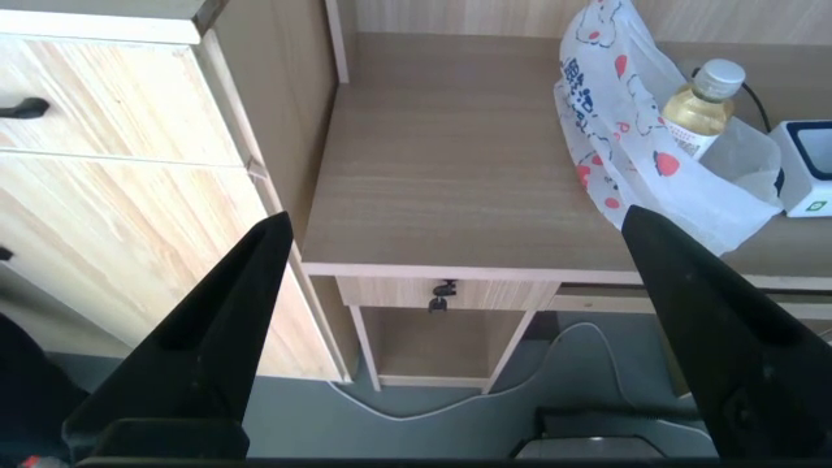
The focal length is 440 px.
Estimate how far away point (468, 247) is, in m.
0.456
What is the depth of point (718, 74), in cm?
37.3
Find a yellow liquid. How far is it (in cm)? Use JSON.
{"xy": [703, 116], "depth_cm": 39.3}
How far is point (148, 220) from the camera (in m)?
0.470
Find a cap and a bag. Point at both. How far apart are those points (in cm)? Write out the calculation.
Cap: at (720, 77), depth ≈ 37.1 cm
Bag: at (711, 193), depth ≈ 39.5 cm
Difference in the image plane ≈ 9.8 cm
Depth difference = 39.5 - 37.1 = 2.4 cm
Straight-line distance = sqrt(difference in the image plane^2 + depth difference^2) = sqrt(9.8^2 + 2.4^2) = 10.1 cm
